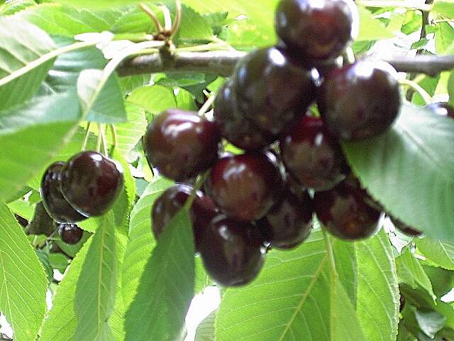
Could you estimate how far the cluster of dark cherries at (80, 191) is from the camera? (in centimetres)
Estimated at 31.0 centimetres.
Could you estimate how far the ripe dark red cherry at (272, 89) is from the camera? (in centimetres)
Estimated at 24.5 centimetres.
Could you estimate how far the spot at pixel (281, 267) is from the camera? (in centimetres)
Estimated at 35.6 centimetres.
